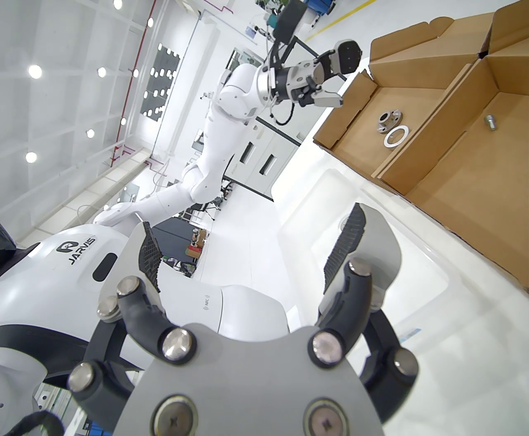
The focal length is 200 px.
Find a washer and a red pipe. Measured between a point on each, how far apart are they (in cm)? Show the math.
Washer: at (399, 127), depth ≈ 37.8 cm
Red pipe: at (142, 35), depth ≈ 487.2 cm
Difference in the image plane ≈ 540.7 cm
Depth difference = 487.2 - 37.8 = 449.4 cm
Distance = sqrt(difference in the image plane^2 + depth difference^2) = sqrt(540.7^2 + 449.4^2) = 703.1 cm
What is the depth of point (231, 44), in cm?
514.4
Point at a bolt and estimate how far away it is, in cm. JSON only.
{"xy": [81, 377], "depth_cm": 5.6}
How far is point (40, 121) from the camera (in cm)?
366.1
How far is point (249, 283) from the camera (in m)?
2.522
